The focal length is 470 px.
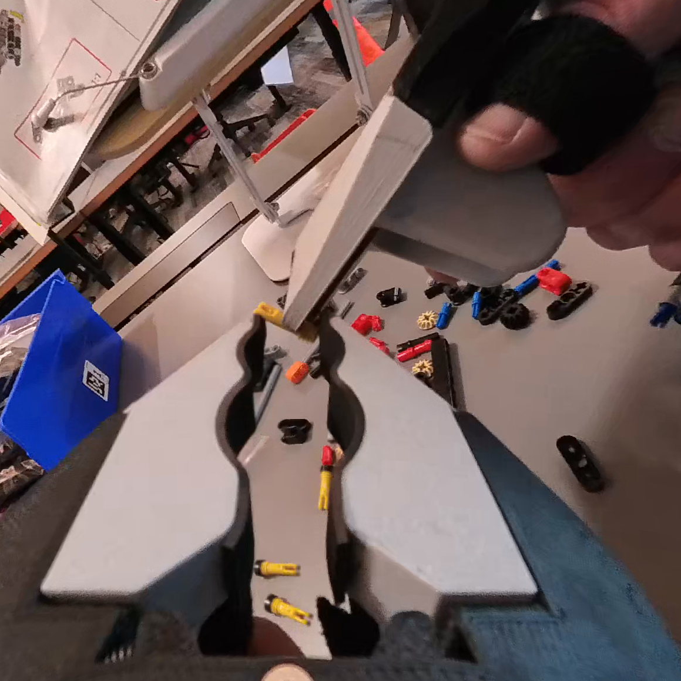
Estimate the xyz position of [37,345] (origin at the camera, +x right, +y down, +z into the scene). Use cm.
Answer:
(-25.0, 0.6, 36.0)

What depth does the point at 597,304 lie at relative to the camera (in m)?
0.23

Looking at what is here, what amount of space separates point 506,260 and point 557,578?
0.09 metres

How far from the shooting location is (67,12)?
1.059 feet

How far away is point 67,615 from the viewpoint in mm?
55

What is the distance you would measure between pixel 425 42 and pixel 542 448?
0.15 meters

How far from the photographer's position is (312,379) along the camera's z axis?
306 millimetres

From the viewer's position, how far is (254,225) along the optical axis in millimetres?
531

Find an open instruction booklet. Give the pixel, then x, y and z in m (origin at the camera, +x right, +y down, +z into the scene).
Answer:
[32,19], at (-0.220, -0.225, 0.326)

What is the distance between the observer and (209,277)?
0.52 metres

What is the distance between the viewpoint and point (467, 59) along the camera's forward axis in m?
0.11

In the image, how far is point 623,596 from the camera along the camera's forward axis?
0.07 metres

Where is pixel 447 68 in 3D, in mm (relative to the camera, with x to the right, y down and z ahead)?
(22, -60, 114)

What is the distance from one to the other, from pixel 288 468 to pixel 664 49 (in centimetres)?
22.5

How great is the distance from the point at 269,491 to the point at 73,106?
296 millimetres

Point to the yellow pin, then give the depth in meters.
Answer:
(269,312), 0.141 meters
